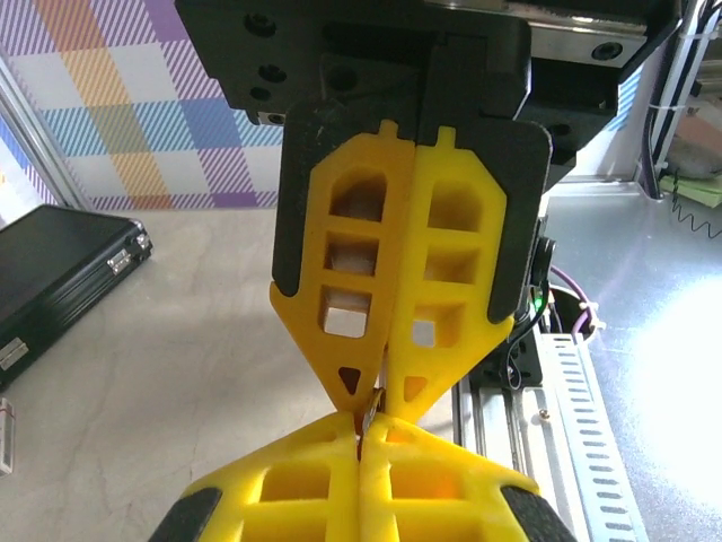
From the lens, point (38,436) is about 44.9 cm away.
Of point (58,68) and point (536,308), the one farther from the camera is point (58,68).
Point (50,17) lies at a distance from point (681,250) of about 95.9 cm.
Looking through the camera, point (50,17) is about 67.1 cm away.
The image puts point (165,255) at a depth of 67.1 cm.
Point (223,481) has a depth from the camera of 6.6 cm.
